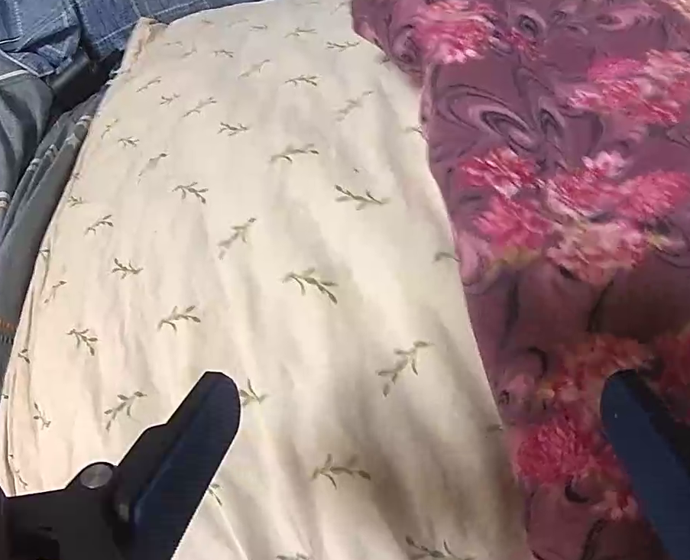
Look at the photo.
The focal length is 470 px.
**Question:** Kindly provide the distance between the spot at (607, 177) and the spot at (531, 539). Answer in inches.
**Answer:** 5.0 in

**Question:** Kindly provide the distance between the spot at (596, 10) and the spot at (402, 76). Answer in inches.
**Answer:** 4.6 in

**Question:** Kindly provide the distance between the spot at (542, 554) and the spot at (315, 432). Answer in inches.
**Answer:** 3.7 in

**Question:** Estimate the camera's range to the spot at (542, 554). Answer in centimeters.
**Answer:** 11.8 cm

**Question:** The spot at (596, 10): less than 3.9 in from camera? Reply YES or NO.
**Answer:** NO

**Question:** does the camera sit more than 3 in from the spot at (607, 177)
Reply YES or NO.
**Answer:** YES

